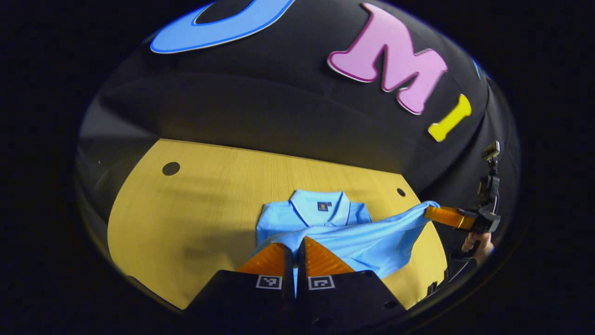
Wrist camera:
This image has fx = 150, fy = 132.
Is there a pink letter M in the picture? Yes, there is.
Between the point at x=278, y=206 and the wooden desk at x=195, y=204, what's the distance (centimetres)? I'd say 19.3 cm.
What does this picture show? A wide-angle view from a gripper shows a light blue polo shirt on a wooden table, with another gripper pulling at one side of it and large colourful letters on the dark surface behind.
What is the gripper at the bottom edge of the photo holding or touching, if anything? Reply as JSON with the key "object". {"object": "light blue shirt"}
